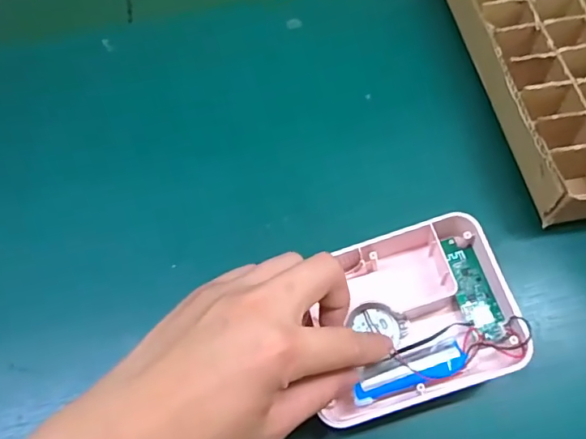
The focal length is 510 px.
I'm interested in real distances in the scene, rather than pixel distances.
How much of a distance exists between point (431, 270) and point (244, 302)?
15.4 centimetres

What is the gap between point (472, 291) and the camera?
0.32 metres

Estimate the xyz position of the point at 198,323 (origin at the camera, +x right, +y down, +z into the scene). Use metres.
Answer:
(-0.044, 0.049, 0.239)

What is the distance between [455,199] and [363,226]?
0.08 metres

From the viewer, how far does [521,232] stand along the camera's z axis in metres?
0.39

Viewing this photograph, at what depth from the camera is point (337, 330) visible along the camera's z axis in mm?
253

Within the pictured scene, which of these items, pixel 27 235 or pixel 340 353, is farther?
pixel 27 235

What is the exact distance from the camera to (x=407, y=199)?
0.43 metres

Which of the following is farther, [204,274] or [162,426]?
[204,274]

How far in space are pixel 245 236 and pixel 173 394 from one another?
0.21 m

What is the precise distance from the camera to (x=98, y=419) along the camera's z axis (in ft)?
0.71

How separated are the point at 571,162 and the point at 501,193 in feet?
0.19

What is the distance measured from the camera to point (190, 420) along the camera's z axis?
0.21m

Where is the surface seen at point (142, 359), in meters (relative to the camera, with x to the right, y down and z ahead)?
(-0.069, 0.064, 0.237)

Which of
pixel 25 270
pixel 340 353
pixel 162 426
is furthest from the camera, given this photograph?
pixel 25 270

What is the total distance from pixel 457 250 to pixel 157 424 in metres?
0.21

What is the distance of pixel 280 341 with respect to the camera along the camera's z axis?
22.5cm

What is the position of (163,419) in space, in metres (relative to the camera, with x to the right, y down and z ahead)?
(-0.054, 0.083, 0.214)

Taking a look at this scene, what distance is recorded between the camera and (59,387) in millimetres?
345

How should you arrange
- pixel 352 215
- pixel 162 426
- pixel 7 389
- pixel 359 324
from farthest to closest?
pixel 352 215, pixel 7 389, pixel 359 324, pixel 162 426

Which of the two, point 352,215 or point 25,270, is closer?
point 25,270

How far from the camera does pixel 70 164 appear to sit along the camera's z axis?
1.422 ft

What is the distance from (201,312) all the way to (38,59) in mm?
364
